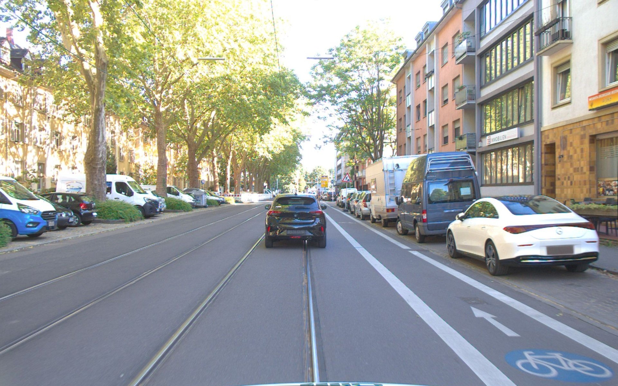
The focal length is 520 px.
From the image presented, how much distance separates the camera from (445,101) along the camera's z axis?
4009 centimetres

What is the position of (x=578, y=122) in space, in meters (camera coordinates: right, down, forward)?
(10.43, -2.52, 20.46)

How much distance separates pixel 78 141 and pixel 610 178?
48.2 m

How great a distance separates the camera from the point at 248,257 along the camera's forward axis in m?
12.6

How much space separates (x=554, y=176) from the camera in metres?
23.3

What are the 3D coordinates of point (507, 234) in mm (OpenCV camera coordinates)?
(3566, 787, 9571)

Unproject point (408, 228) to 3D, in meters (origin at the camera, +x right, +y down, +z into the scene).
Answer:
(3.52, 1.38, 19.29)

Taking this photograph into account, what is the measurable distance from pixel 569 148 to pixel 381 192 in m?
7.88

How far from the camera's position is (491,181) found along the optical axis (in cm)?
2999

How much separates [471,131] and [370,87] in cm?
2508

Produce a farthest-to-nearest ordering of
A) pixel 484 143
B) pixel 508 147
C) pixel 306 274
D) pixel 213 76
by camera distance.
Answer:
pixel 213 76 → pixel 484 143 → pixel 508 147 → pixel 306 274

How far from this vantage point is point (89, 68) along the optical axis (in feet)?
85.6

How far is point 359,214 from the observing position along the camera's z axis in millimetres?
32135

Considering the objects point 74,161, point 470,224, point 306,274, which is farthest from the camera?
point 74,161

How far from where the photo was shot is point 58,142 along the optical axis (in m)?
48.6

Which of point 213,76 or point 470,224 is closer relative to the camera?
point 470,224

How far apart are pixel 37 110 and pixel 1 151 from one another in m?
6.25

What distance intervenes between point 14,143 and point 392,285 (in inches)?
1602

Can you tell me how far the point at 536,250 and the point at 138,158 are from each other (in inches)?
2678

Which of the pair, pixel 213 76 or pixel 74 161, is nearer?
pixel 213 76

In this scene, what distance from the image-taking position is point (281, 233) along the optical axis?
13443 millimetres

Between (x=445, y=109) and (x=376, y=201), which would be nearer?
(x=376, y=201)

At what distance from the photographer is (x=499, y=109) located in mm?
28913
